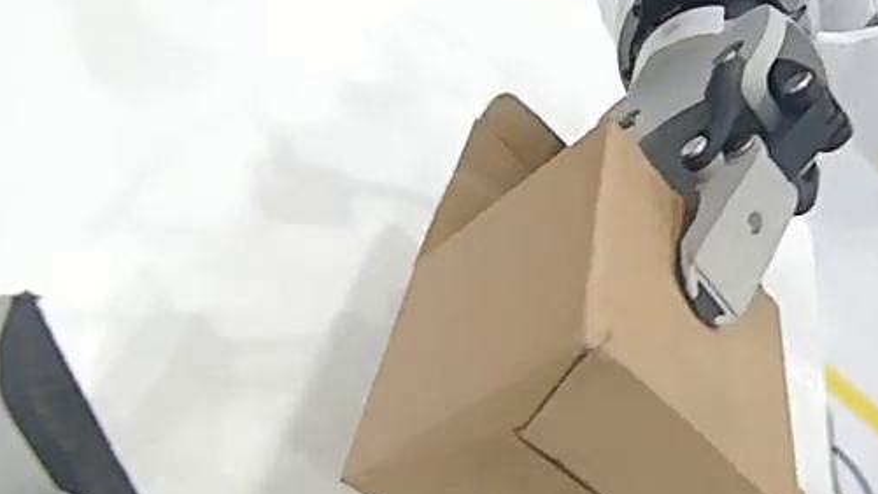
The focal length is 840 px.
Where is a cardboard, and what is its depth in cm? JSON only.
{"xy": [558, 421], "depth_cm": 17.3}
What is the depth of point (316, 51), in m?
0.409
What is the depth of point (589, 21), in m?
0.648
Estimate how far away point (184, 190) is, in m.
0.315
